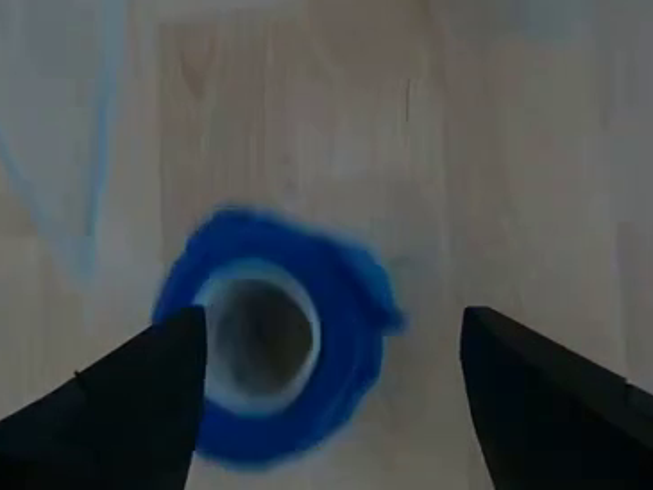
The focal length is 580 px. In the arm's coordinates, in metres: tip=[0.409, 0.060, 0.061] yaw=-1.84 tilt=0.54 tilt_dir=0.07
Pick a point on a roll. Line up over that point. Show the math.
Roll: pixel (288, 285)
Where the gripper would land: (331, 328)
Offset right in the picture ≈ -0.009 m
Offset up in the picture ≈ 0.009 m
Picture right, in the arm's axes = (cos(yaw), sin(yaw)) = (cos(-1.84), sin(-1.84)) = (-0.266, -0.964)
Picture up, in the arm's axes = (-sin(yaw), cos(yaw)) = (0.964, -0.266)
Move = offset right × picture right + offset up × picture up = -0.009 × (-0.266, -0.964) + 0.009 × (0.964, -0.266) = (0.011, 0.006) m
Goal = tip + move = (0.409, 0.060) + (0.011, 0.006) = (0.420, 0.066) m
Distance to move = √(0.011² + 0.006²) = 0.013 m
Already lined up (within 0.02 m)? 0.013 < 0.02, so yes
